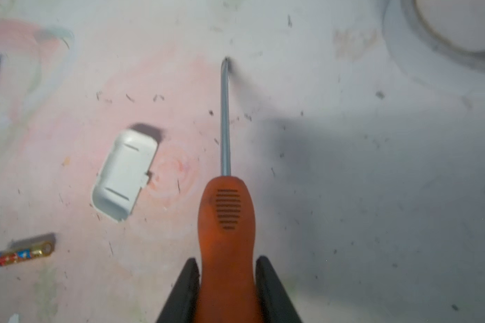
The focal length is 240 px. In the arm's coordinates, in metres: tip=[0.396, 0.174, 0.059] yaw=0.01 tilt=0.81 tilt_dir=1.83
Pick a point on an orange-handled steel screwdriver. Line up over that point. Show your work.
Orange-handled steel screwdriver: at (229, 313)
Spot straight below the gripper: (221, 270)
Gap right in the picture ≈ 0.008 m
Gap up in the picture ≈ -0.007 m
Picture right, in the arm's axes = (cos(yaw), sin(yaw)) = (cos(0.01), sin(0.01)) = (1.000, 0.010)
Picture up, in the arm's axes = (-sin(yaw), cos(yaw)) = (-0.010, 1.000)
Move = gap right × picture right + gap up × picture up = 0.008 × (1.000, 0.010) + (-0.007) × (-0.010, 1.000) = (0.008, -0.007) m
Goal = tip + move = (0.396, 0.174) + (0.008, -0.007) = (0.404, 0.167) m
Distance to move = √(0.008² + (-0.007)²) = 0.011 m
Lined up before moving (within 0.02 m)? 0.011 < 0.02, so yes
